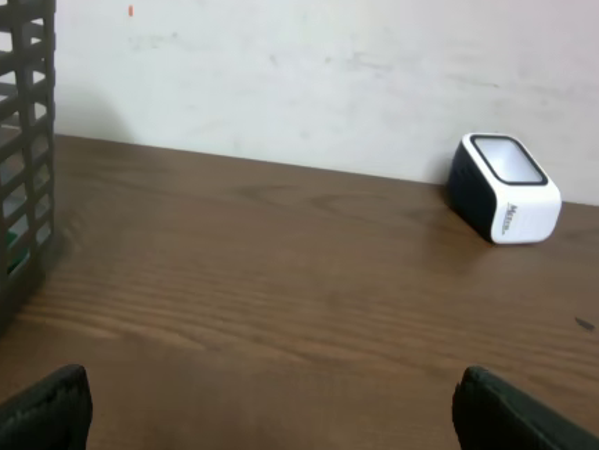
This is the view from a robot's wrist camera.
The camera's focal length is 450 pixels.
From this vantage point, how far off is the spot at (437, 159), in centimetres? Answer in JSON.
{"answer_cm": 62.3}

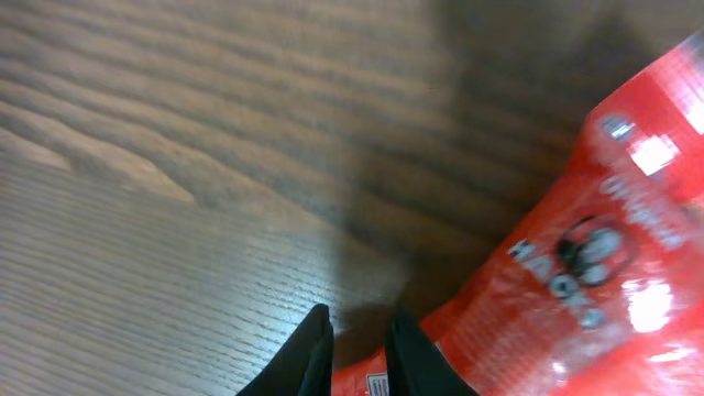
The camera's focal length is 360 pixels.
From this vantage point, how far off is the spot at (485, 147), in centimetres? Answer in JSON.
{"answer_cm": 13.6}

